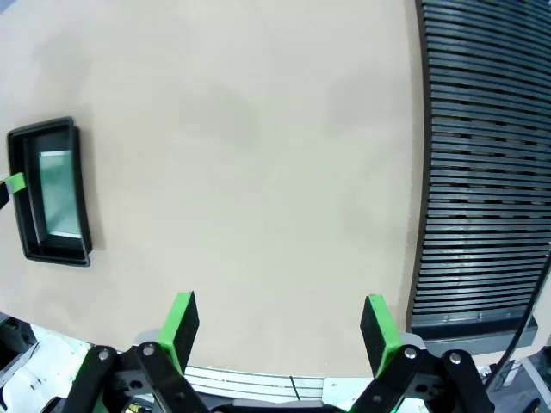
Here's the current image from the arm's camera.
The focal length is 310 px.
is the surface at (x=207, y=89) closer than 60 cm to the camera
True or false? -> true
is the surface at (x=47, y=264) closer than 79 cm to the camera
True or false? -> true
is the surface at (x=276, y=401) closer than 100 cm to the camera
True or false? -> true
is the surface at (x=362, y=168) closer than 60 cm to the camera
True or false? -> true
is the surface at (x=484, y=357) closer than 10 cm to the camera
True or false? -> false
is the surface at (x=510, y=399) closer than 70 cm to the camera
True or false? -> false
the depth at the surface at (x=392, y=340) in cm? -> It's 9.5 cm away.
